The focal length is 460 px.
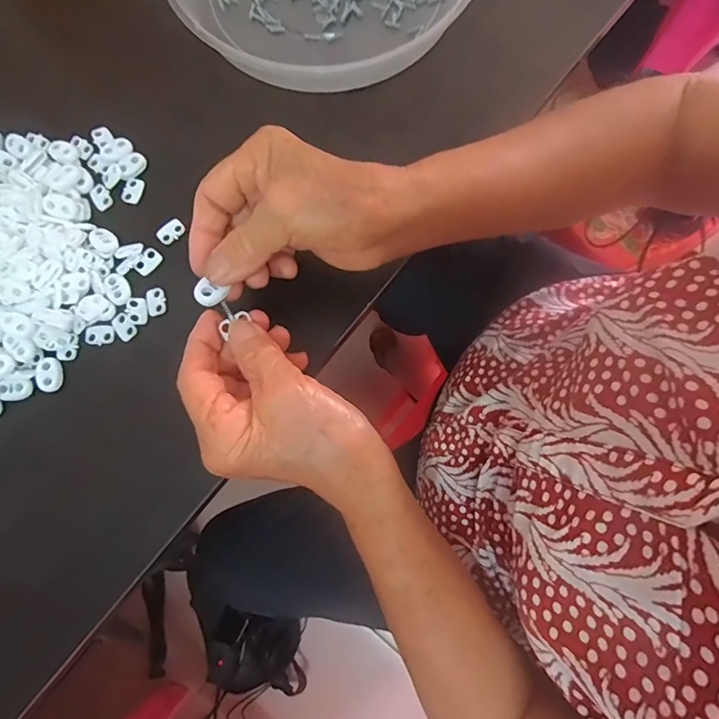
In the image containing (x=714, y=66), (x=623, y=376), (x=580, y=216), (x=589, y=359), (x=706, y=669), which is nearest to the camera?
(x=706, y=669)

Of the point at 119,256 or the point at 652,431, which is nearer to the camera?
the point at 652,431

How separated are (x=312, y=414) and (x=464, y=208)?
0.441 feet

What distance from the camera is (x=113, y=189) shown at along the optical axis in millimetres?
327

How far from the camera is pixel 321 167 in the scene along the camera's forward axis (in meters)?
0.221

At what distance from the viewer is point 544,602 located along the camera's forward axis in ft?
0.753

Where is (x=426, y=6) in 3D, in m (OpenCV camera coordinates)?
(0.051, -0.270, 0.351)

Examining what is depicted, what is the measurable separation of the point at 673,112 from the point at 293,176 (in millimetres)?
215

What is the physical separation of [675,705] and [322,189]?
25.1 centimetres

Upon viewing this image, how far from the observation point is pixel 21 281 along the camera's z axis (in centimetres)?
29.5

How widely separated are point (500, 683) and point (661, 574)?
0.427 feet

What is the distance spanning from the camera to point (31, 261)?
0.980 feet

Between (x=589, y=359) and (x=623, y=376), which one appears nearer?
(x=623, y=376)

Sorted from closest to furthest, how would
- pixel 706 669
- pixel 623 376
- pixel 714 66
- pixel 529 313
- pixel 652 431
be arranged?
pixel 706 669 → pixel 652 431 → pixel 623 376 → pixel 529 313 → pixel 714 66

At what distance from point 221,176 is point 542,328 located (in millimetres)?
255

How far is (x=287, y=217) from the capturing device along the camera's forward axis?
0.715 feet

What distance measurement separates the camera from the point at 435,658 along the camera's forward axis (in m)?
0.254

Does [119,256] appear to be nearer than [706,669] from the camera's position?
No

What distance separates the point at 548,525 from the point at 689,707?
87mm

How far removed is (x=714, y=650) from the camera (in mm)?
160

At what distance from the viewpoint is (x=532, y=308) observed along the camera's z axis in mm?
386

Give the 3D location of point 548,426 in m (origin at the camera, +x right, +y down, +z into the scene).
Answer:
(0.109, 0.038, 0.265)

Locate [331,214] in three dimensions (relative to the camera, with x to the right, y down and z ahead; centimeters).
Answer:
(-1.3, -6.9, 21.9)
